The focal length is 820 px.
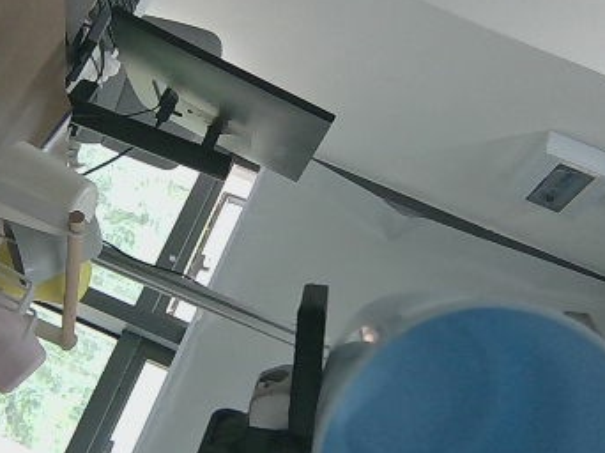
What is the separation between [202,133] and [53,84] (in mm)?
428

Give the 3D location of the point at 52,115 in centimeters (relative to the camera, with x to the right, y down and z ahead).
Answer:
(-33.2, -14.6, 106.2)

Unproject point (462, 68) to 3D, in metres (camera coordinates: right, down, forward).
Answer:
(0.486, -0.483, 2.526)

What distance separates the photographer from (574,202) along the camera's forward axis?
2780 mm

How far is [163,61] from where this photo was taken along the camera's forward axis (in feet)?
3.554

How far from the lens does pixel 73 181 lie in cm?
72.9

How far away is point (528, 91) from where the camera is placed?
2.529 metres

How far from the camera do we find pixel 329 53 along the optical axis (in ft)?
8.718

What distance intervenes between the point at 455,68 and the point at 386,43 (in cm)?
22.2

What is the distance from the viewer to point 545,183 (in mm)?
2733

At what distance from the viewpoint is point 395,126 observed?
2861 millimetres

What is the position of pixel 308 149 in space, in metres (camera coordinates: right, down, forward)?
(0.009, -0.112, 1.198)

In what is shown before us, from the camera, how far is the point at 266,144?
4.185 feet

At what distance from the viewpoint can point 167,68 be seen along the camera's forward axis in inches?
43.43
